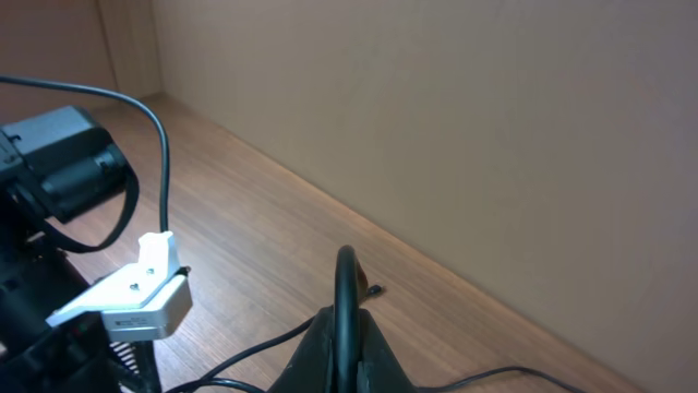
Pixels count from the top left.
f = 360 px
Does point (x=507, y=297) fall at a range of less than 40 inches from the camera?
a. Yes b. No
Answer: a. Yes
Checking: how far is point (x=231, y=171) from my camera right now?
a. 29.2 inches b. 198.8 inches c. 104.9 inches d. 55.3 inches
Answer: a. 29.2 inches
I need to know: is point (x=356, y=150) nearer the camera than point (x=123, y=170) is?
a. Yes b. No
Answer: b. No
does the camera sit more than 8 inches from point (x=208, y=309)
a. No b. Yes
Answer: b. Yes
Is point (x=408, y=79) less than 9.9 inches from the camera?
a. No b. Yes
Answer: a. No
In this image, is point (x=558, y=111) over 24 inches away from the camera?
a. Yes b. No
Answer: b. No
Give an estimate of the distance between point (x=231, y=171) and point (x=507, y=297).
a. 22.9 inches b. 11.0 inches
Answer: a. 22.9 inches
